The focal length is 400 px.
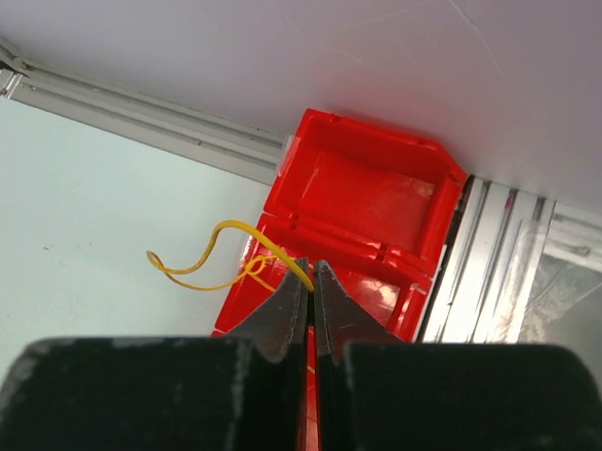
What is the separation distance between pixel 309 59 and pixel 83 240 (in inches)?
14.28

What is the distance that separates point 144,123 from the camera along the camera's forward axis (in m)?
0.560

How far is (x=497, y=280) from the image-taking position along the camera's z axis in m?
0.419

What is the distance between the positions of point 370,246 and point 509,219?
179 millimetres

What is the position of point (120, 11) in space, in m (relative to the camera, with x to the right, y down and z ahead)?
(-0.178, -0.211, 0.397)

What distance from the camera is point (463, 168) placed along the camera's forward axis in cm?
43.7

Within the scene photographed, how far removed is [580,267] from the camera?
1.333 feet

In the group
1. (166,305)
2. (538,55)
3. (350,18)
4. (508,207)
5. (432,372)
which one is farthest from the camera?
(166,305)

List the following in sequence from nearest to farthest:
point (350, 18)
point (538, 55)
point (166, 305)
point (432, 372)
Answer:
1. point (432, 372)
2. point (538, 55)
3. point (350, 18)
4. point (166, 305)

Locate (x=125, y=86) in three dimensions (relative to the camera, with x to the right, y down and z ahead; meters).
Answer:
(-0.252, -0.200, 0.582)

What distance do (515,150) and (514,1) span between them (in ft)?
0.567

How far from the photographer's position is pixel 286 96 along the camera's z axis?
0.433 metres

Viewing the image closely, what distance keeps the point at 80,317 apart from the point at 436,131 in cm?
45.5

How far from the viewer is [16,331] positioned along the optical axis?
19.45 inches

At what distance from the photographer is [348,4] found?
268mm

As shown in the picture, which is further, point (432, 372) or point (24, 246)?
point (24, 246)

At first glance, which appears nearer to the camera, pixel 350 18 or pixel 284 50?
pixel 350 18

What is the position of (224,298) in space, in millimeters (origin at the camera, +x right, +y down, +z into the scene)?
(-88, 84, 463)

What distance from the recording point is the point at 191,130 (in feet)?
1.802

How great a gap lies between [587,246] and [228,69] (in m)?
0.423

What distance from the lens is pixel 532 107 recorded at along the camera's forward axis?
293mm

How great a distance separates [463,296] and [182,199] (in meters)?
0.348

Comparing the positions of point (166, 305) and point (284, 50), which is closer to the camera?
point (284, 50)
